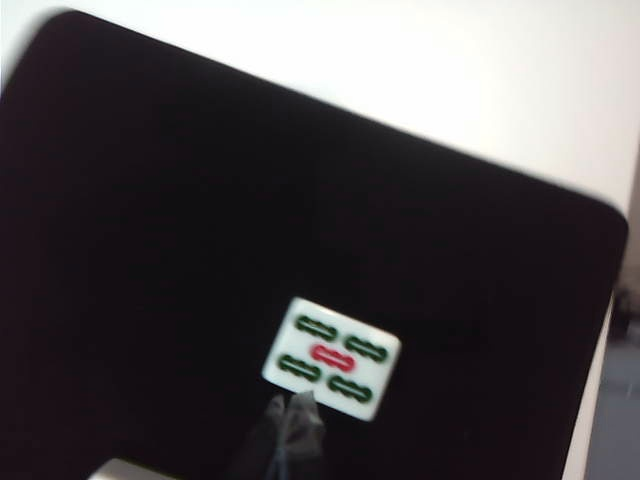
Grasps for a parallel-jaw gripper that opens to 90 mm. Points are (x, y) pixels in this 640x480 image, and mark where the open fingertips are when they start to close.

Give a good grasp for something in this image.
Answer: [[252, 328], [406, 393]]

